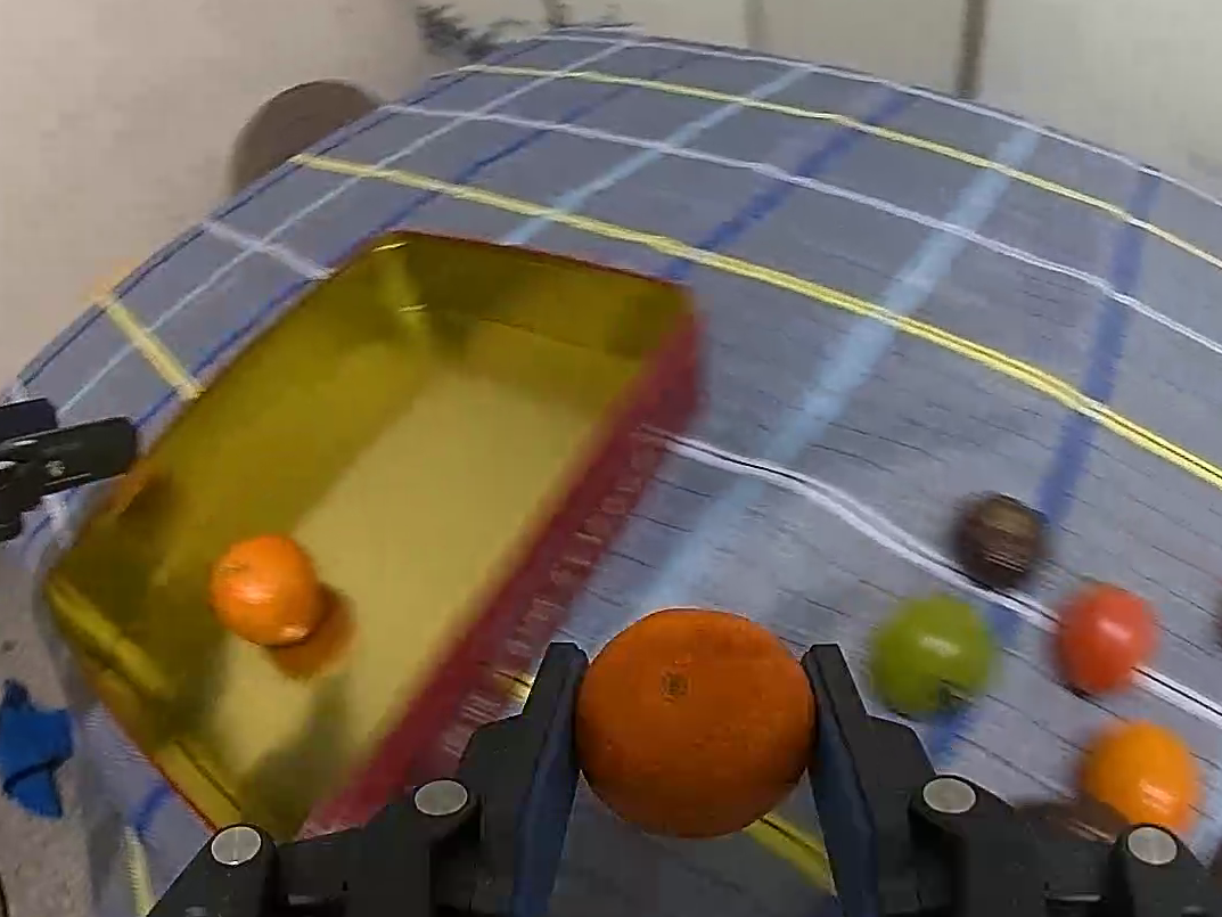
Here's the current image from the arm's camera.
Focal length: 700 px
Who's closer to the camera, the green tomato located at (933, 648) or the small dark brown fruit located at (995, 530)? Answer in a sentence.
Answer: Looking at the green tomato located at (933, 648) and the small dark brown fruit located at (995, 530), the camera sits closer to the green tomato.
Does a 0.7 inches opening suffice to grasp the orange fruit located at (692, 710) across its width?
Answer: Nope
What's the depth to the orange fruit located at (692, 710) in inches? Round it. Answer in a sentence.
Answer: Relative to the camera, the orange fruit located at (692, 710) sits at a depth of 4 inches.
